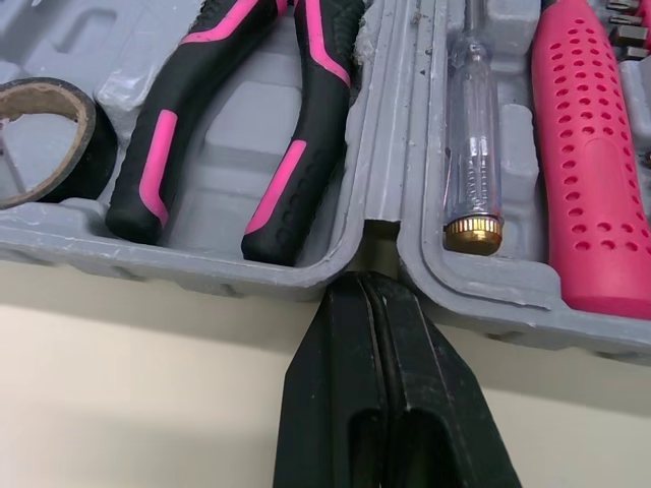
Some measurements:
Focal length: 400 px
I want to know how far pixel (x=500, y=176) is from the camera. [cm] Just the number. 10.1
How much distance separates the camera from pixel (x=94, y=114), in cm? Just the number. 10.4
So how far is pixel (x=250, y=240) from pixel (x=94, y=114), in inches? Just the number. 2.3
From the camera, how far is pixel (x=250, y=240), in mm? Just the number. 85
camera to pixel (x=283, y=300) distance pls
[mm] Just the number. 99
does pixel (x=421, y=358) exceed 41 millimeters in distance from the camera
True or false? True
